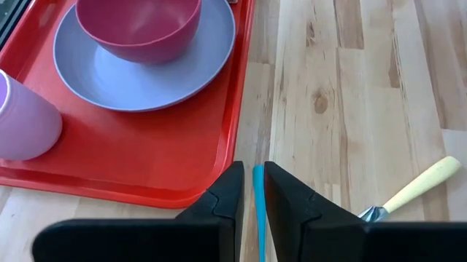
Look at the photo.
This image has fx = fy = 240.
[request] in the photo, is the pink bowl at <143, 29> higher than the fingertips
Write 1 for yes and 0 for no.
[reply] 1
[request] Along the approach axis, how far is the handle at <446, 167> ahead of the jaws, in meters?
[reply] about 0.148 m
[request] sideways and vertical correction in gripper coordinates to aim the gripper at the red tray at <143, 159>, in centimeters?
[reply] left 12.6 cm; down 7.6 cm
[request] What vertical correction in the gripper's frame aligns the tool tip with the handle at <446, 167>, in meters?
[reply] down 0.075 m
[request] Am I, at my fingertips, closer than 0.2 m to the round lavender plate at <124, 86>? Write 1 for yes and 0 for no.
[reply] 0
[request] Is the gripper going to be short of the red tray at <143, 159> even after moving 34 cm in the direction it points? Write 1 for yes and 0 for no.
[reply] 0
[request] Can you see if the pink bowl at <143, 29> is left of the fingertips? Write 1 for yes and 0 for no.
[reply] 1
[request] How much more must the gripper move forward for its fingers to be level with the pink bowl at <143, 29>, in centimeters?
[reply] about 28.6 cm
